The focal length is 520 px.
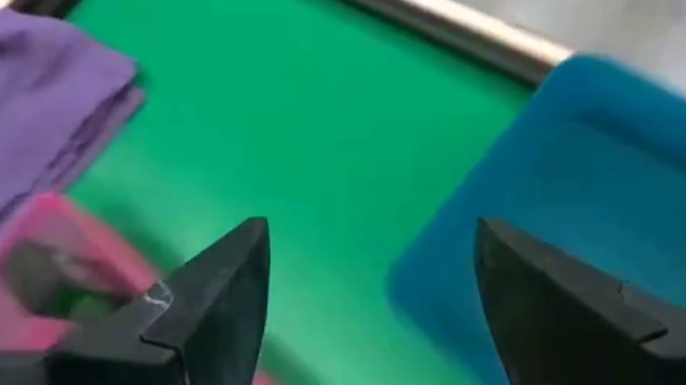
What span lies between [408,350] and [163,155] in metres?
0.27

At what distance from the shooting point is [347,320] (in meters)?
0.36

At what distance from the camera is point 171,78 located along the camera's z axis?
48.5 cm

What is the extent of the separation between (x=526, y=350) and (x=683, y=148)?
27.4 cm

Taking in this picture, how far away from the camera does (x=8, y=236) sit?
0.39 metres

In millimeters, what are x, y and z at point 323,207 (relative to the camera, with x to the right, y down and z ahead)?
(-14, 11, 390)

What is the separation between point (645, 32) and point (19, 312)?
139.9 centimetres

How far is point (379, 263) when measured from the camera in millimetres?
363

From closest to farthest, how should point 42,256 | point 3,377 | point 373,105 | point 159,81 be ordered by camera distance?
point 3,377
point 42,256
point 373,105
point 159,81

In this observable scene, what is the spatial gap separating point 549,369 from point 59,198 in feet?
1.26

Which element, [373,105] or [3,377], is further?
[373,105]

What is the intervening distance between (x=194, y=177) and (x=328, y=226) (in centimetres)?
13.0

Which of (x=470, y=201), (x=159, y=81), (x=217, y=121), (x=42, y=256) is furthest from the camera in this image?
(x=159, y=81)

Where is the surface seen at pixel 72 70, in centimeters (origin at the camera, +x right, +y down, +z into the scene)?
(-27.1, -12.2, 50.7)

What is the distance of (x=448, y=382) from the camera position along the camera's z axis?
0.32m

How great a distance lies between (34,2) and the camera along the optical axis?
1.914ft

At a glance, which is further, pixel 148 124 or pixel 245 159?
pixel 148 124

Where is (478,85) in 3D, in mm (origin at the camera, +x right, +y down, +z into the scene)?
(101, -80, 384)

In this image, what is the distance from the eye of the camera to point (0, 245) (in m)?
0.39

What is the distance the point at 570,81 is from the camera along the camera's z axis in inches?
12.26

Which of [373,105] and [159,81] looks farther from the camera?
[159,81]

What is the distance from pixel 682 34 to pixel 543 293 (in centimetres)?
144.9

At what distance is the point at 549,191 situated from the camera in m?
0.34
